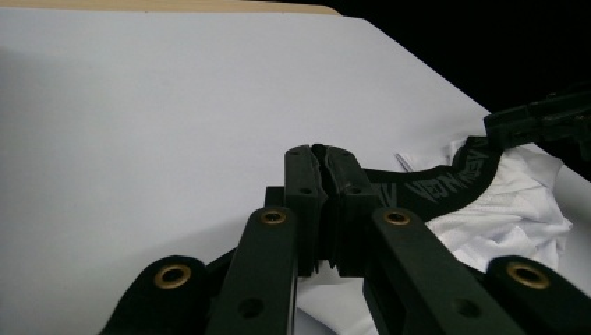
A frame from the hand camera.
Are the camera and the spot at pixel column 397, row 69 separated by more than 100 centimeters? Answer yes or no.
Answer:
No
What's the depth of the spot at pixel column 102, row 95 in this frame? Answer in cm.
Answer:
24.8 centimeters
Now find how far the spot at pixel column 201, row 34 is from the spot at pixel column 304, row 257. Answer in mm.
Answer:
353 millimeters
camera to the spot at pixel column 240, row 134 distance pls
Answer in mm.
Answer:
263 millimeters
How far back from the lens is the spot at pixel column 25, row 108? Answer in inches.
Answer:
8.6 inches
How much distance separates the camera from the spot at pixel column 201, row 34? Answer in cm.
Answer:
36.1 centimeters
